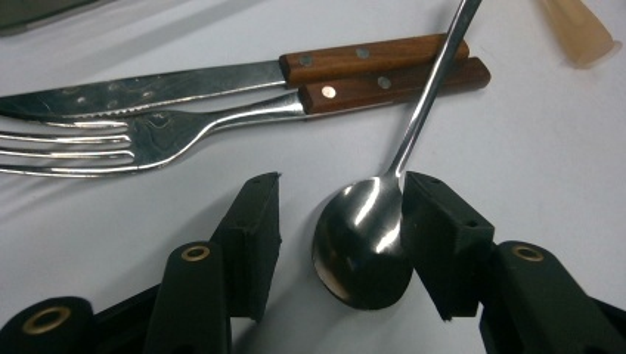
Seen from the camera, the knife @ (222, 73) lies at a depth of 128 millimeters.
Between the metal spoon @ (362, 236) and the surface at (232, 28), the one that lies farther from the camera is the surface at (232, 28).
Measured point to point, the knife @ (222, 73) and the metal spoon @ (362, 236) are 85 millimeters apart.
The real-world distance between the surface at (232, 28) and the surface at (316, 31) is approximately 40 millimeters.
